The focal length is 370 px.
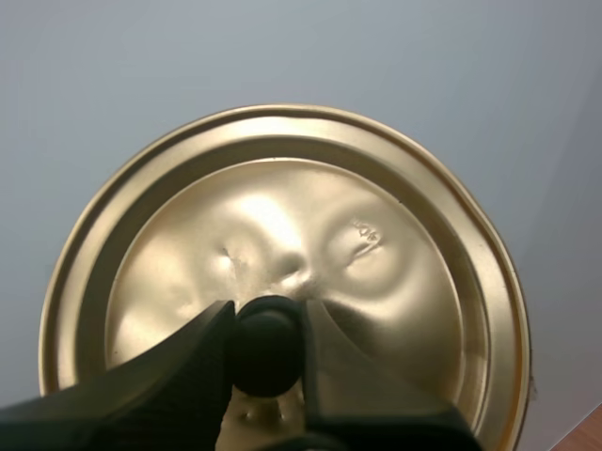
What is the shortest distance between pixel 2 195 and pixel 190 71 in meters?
0.192

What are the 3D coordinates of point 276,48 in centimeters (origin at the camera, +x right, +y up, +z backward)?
(-2.5, 14.6, -31.0)

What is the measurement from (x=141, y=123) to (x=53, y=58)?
0.294 feet

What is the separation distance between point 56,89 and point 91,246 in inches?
9.13

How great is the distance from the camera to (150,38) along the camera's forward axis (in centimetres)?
30.8

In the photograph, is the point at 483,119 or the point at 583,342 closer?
the point at 483,119

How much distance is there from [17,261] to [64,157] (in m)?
0.099

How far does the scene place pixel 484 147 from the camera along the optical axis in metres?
0.355

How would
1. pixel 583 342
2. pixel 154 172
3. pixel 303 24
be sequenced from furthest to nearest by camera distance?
pixel 583 342 → pixel 303 24 → pixel 154 172

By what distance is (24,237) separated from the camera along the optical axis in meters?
0.311

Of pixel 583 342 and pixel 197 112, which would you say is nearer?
pixel 197 112

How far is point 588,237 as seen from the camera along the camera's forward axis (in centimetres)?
43.0

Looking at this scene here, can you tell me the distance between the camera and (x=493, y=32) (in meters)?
0.332

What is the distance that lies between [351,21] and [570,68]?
9.28 inches

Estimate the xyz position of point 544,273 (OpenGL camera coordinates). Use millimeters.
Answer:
(277, -63, -423)

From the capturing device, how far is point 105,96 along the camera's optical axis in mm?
311

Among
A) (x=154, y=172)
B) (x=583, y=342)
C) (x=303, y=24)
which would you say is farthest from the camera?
(x=583, y=342)

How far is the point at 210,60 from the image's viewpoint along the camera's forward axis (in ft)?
1.029

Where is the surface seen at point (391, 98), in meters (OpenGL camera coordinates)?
(0.075, 0.106, -0.319)

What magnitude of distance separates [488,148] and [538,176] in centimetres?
7.5

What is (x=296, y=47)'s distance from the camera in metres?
0.303

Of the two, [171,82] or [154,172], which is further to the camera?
[171,82]

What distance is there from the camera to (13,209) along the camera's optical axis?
311mm
